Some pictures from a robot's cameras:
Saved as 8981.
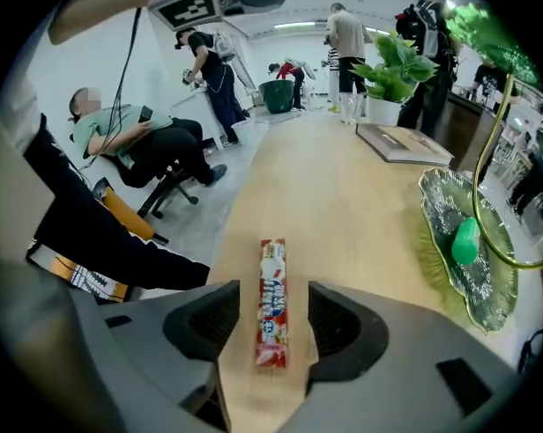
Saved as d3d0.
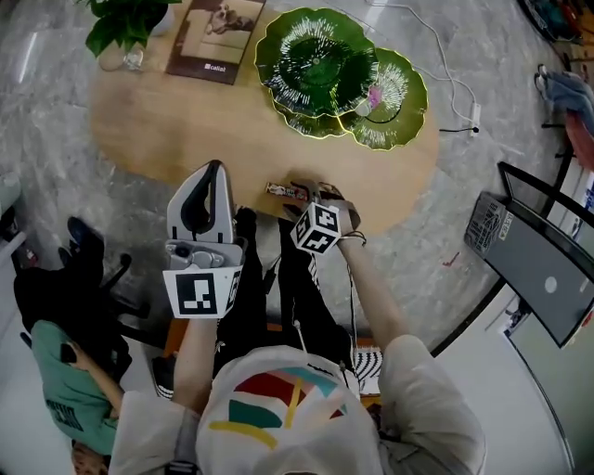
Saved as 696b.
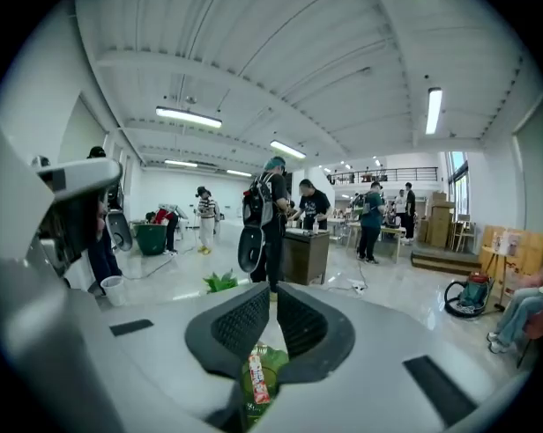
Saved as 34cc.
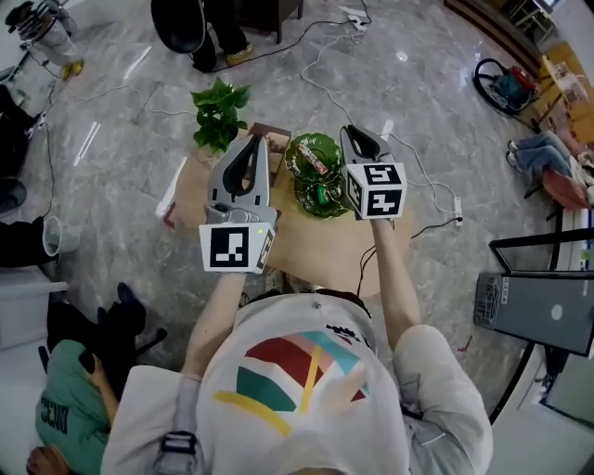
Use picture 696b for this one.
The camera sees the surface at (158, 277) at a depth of 1521 mm.
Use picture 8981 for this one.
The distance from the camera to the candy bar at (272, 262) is 127 mm.
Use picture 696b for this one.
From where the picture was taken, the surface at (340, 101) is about 1671 mm away.
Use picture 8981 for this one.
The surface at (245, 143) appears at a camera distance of 1497 mm.
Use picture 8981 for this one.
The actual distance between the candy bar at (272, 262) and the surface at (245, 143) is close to 1688 mm.
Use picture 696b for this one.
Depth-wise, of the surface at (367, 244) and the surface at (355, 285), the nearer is the surface at (355, 285).
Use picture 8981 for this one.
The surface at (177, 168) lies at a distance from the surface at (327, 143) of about 1588 mm.
